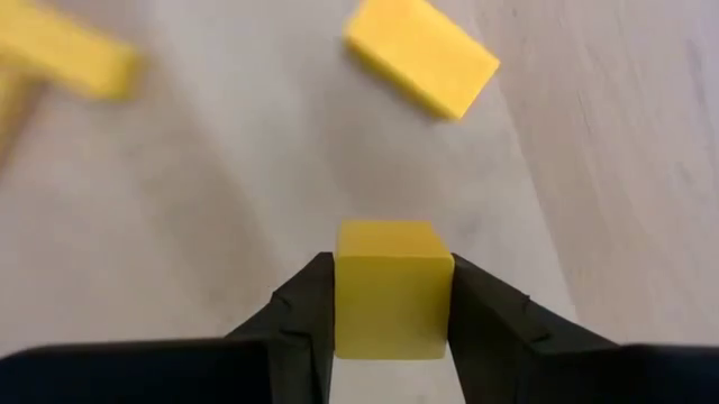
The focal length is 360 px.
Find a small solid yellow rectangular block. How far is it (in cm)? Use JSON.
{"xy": [69, 54], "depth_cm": 14.9}
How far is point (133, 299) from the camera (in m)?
0.191
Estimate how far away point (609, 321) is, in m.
0.208
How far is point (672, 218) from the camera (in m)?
0.194
